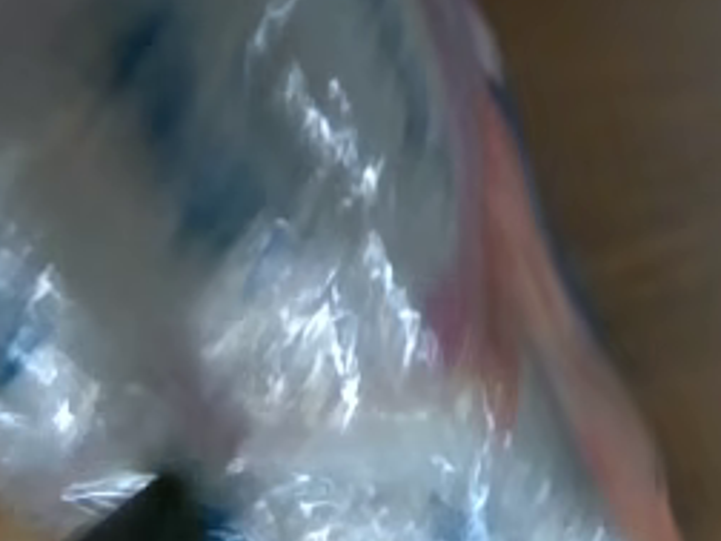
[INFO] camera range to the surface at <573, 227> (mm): 158
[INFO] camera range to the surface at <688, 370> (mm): 179
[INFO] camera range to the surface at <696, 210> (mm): 157
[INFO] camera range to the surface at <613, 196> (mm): 154
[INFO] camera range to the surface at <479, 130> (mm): 141
